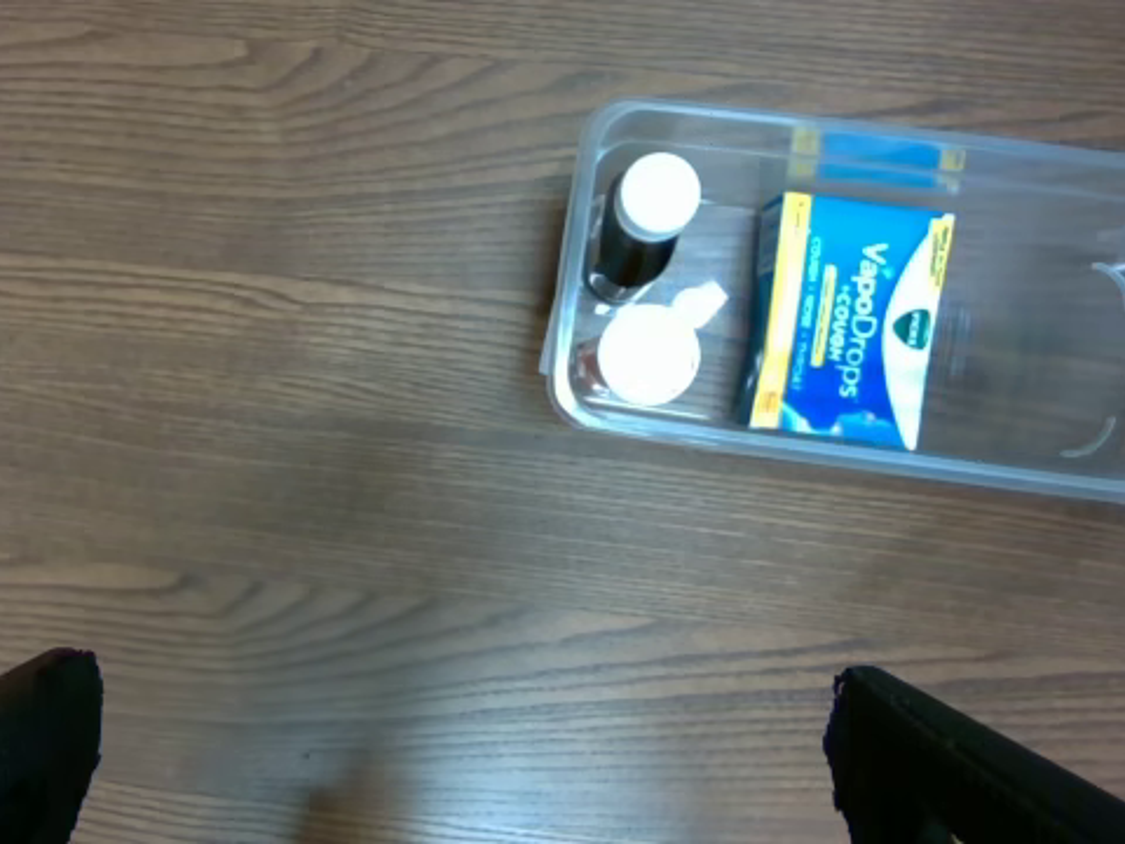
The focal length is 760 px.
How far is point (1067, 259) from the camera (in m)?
0.39
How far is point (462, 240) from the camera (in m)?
0.40
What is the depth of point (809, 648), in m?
0.40
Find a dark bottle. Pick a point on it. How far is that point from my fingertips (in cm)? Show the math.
Where the fingertips would meet: at (454, 693), depth ≈ 9.5 cm
Dark bottle: at (655, 191), depth ≈ 28.3 cm
Forward = object depth - fingertip depth = 28.3 - 9.5 = 18.8 cm
Right of the fingertips ≈ 7.3 cm
Down from the fingertips ≈ -12.0 cm
Distance = √(forward² + right² + down²) = √(18.8² + 7.3² + (-12.0)²) = 23.5 cm
